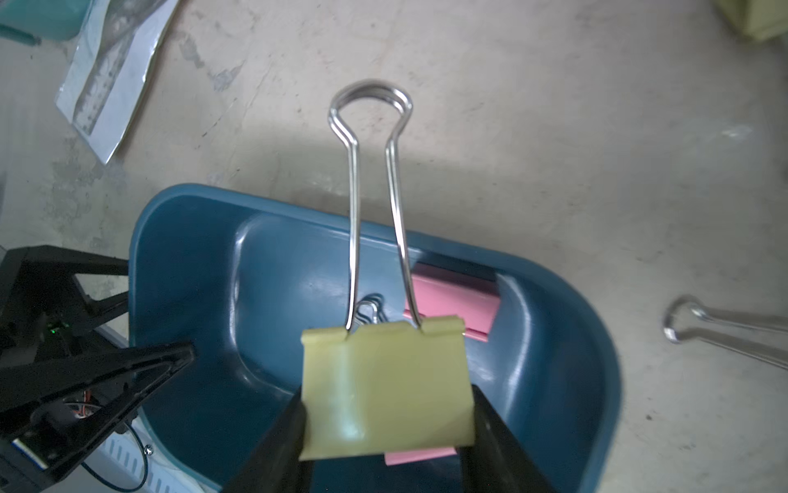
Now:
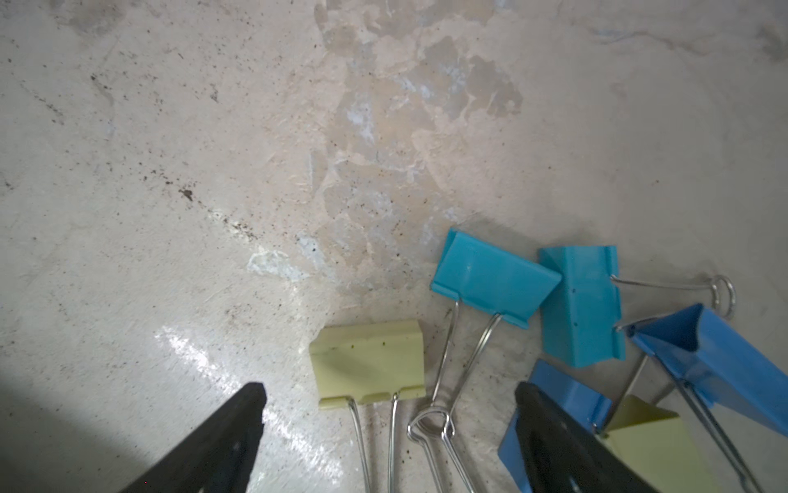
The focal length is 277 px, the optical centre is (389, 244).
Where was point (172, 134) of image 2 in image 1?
out of view
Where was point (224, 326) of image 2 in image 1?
[576, 31]
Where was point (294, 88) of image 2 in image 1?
out of view
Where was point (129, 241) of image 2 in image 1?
out of view
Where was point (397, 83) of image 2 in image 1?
out of view
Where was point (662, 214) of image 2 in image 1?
out of view
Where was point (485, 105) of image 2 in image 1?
out of view
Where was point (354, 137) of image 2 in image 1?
out of view
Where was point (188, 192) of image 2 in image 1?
out of view
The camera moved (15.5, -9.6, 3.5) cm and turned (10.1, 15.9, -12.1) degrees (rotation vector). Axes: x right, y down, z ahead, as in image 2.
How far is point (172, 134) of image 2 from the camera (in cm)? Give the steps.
Same point in image 1: out of view, so can't triangulate
Estimated depth ~ 15.1 cm
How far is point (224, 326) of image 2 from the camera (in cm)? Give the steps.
Same point in image 1: (576, 31)
Lens distortion: small, but non-square pixels can throw off triangulation
Estimated depth ~ 14.5 cm
